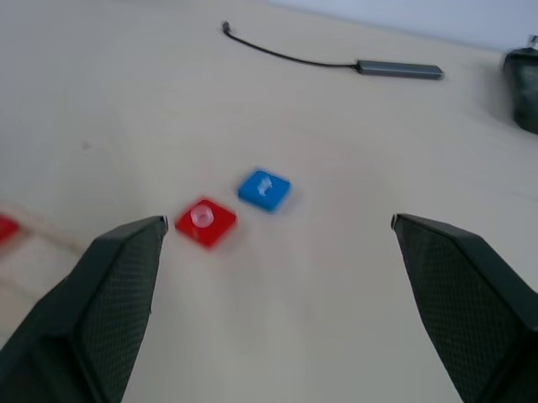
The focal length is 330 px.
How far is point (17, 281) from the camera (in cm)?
20.2
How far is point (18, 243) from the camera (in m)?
0.219
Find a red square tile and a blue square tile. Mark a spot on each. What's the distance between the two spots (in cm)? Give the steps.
Red square tile: at (206, 220), depth ≈ 24.1 cm
Blue square tile: at (264, 189), depth ≈ 26.4 cm
Gap in the image plane ≈ 4.8 cm
Depth gap = 26.4 - 24.1 = 2.3 cm
Total distance = sqrt(gap in the image plane^2 + depth gap^2) = sqrt(4.8^2 + 2.3^2) = 5.3 cm
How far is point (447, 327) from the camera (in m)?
0.075
